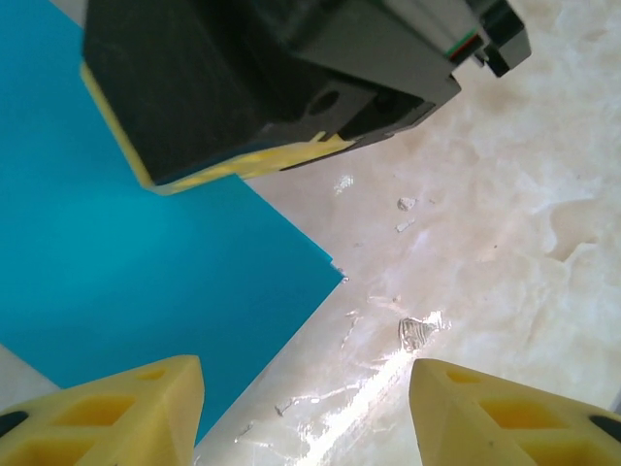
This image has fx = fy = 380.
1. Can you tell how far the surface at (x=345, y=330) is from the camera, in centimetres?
About 15.7 centimeters.
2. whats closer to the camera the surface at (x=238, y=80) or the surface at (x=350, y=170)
The surface at (x=238, y=80) is nearer.
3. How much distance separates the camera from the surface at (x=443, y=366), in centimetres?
It's 8.4 centimeters away.
